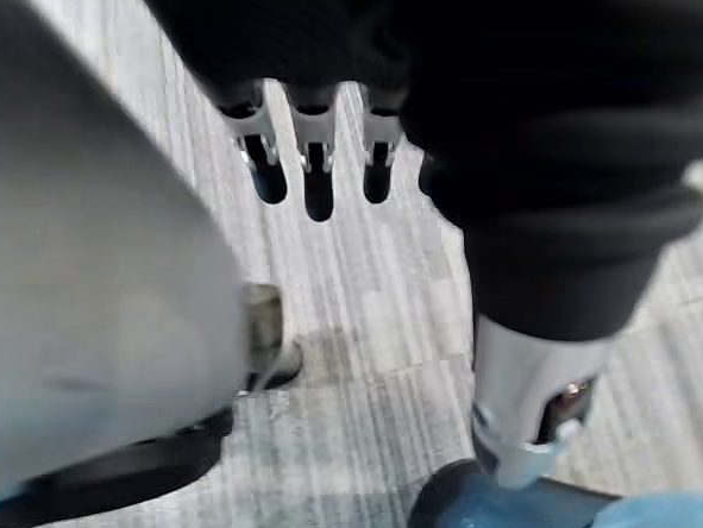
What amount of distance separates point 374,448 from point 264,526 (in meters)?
0.140

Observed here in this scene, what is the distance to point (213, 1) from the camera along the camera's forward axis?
0.185ft

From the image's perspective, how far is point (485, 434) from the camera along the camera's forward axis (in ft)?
0.279

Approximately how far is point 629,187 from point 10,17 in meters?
0.108

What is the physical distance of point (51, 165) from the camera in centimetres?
7.2

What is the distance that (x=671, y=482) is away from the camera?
46.7cm

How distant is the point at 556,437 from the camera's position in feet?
0.256

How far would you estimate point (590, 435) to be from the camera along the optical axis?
46.7 cm

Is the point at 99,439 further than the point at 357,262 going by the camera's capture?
No

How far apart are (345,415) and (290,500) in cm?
10.4

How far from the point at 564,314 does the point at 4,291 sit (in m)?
0.097

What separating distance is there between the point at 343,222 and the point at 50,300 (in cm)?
44.2

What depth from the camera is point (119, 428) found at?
82 mm

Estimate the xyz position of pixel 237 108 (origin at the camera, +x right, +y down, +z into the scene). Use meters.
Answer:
(-0.035, -0.047, 0.111)

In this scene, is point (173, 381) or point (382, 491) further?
point (382, 491)

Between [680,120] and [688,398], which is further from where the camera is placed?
[688,398]

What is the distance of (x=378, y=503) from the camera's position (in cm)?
40.0

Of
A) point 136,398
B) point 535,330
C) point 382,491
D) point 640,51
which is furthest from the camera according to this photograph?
point 382,491

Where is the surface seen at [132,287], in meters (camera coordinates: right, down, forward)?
(-0.051, 0.006, 0.084)

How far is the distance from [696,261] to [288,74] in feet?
2.632

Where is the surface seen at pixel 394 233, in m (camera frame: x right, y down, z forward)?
(0.061, -0.043, 0.514)

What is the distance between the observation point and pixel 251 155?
0.502ft

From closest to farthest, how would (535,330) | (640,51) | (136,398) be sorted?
(640,51), (535,330), (136,398)
